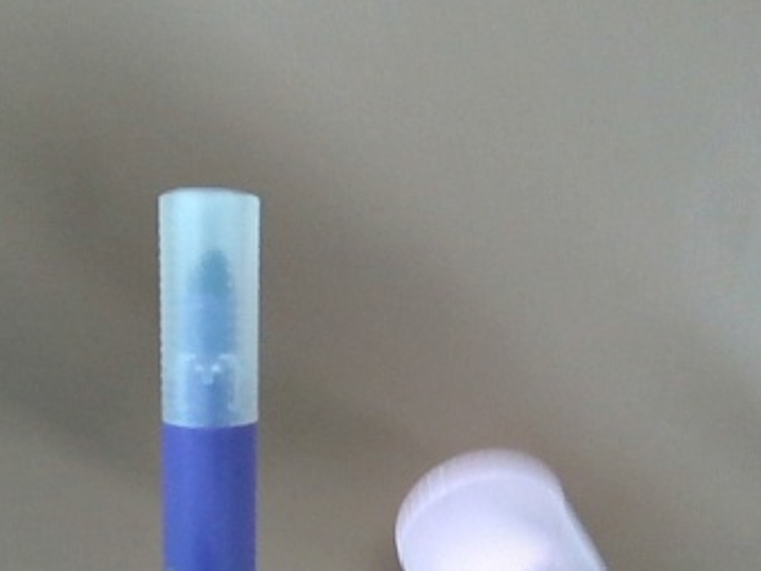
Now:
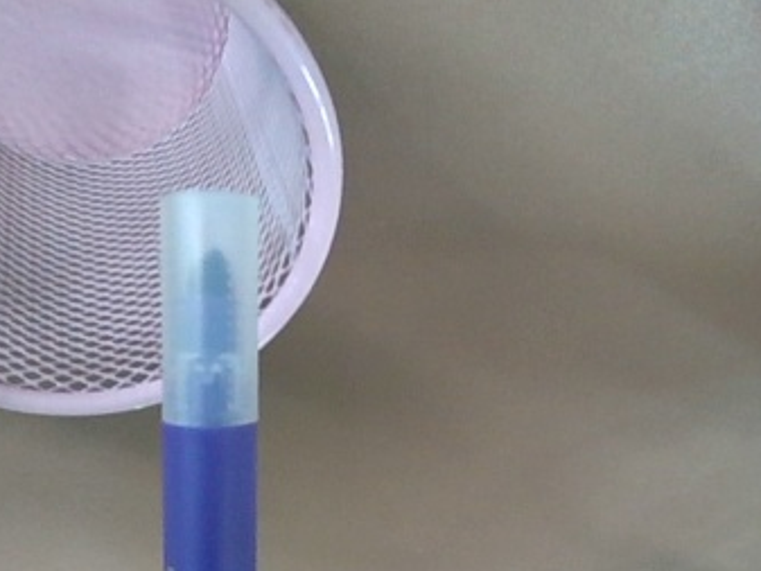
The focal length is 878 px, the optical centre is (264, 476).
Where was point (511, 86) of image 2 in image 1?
[704, 559]
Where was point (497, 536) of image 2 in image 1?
out of view
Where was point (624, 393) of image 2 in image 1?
out of view
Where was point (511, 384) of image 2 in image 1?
out of view
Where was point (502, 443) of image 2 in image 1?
out of view
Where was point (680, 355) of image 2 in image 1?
out of view
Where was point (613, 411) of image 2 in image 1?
out of view
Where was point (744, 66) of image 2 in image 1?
out of view
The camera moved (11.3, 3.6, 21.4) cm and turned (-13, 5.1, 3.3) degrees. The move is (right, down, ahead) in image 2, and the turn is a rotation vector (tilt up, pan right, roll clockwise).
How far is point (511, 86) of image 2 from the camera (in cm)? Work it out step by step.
Same point in image 1: (704, 559)
Lens distortion: small
With the camera's turn undone = (704, 559) rotated by (13, -5.1, -3.3) degrees = (611, 337)
Shift in y = 337 - 86 = 251 px
Pixels from centre = 337 - 476 = -139 px
Depth = (focal length × move down - pixels from centre × move ahead) / shift = (878 × 3.6 - (-139) × 21.4) / 251 = (3160.8 - (-2974.6)) / 251 = 6135.4 / 251 = 24.4 cm
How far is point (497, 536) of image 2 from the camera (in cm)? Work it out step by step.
Same point in image 1: out of view, so can't triangulate
Depth ≈ 40.0 cm
